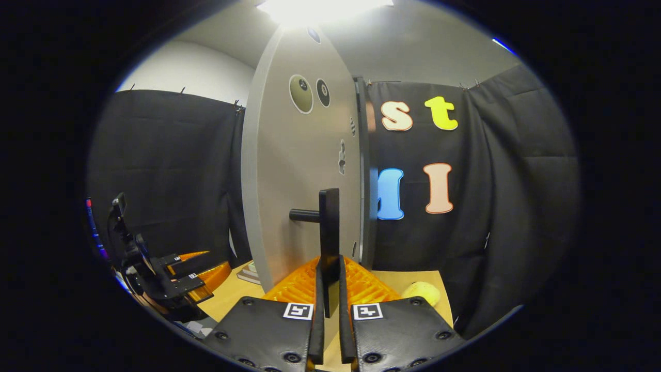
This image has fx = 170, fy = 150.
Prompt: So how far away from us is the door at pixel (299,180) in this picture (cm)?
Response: 15.1 centimetres

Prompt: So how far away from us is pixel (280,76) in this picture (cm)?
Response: 11.2 centimetres

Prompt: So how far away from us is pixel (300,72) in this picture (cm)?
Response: 14.0 centimetres

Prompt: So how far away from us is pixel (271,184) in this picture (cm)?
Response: 11.7 centimetres

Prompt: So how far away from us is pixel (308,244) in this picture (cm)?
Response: 16.1 centimetres

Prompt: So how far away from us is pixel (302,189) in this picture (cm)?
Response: 15.5 centimetres

